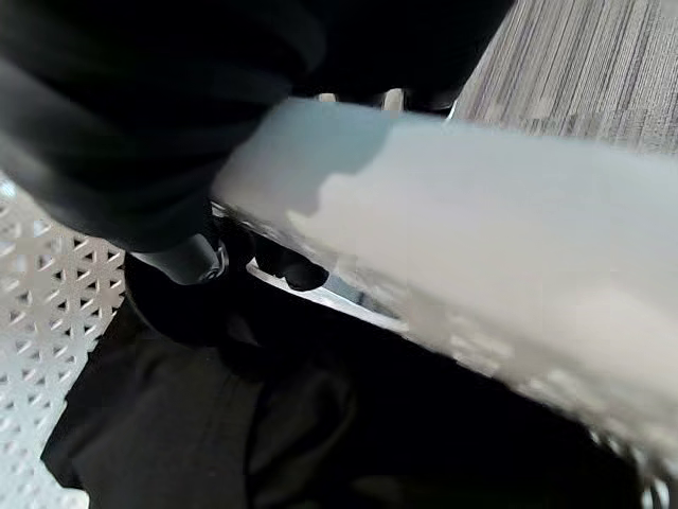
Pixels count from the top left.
The point at (x=256, y=451) and the point at (x=656, y=186): which one is nearer to the camera?
That would be the point at (x=656, y=186).

Quick one: depth of the point at (x=519, y=125)?
The point at (x=519, y=125) sits about 772 mm away.

Is the point at (x=125, y=207) nearer to the point the photo was taken from than the point at (x=140, y=335)? Yes or no?
Yes

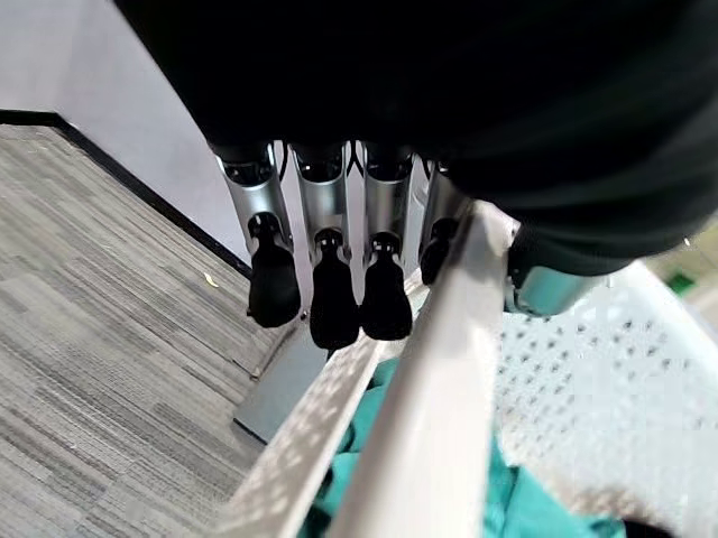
The point at (x=670, y=503) and the point at (x=212, y=457): which one is nearer to the camera?
That would be the point at (x=670, y=503).

Quick one: depth of the point at (x=638, y=362)?
The point at (x=638, y=362) sits about 171 mm away.

Is the point at (x=163, y=202) nearer to the point the photo was taken from than the point at (x=619, y=317)? Yes or no?
No

